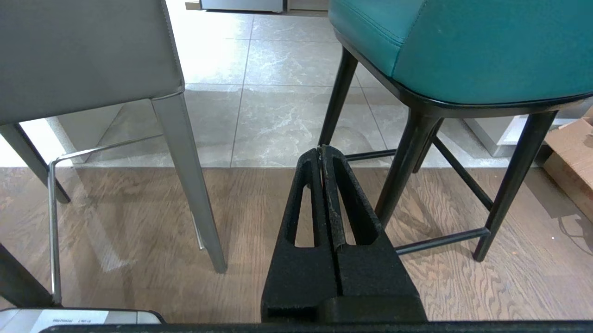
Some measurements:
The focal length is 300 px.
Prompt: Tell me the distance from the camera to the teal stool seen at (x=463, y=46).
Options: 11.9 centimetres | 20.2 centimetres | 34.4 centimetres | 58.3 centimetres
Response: 34.4 centimetres

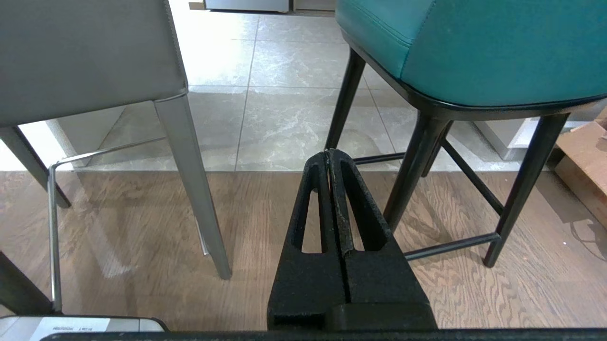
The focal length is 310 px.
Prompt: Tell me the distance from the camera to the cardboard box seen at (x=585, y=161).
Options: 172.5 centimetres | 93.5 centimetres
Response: 93.5 centimetres

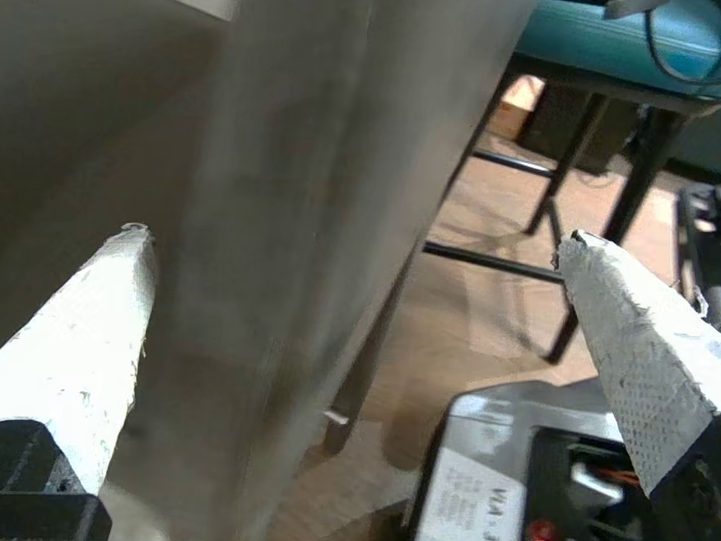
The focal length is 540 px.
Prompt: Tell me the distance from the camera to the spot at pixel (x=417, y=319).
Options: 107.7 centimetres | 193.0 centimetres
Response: 107.7 centimetres

